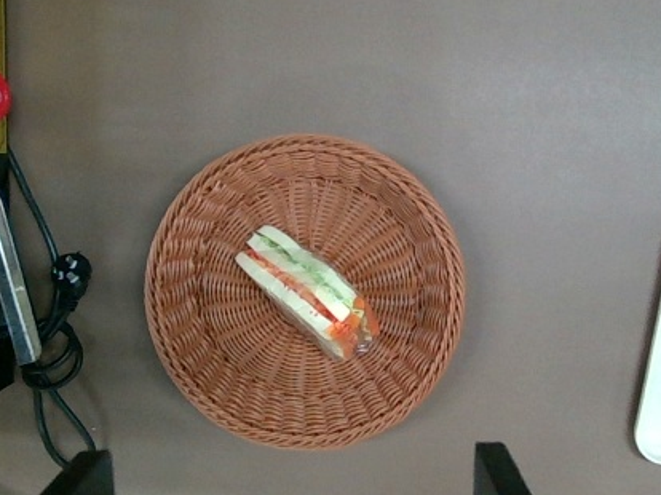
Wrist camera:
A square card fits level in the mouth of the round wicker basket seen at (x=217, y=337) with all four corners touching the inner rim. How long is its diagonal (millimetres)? ~274 mm
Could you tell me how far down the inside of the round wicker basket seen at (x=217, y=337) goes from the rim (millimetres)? ~44 mm
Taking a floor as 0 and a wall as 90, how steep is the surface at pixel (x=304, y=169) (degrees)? ~48 deg
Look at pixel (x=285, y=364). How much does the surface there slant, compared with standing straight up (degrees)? ~87 deg
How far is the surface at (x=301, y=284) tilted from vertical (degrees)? ~44 deg
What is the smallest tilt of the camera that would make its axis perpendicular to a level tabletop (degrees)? ~8 deg
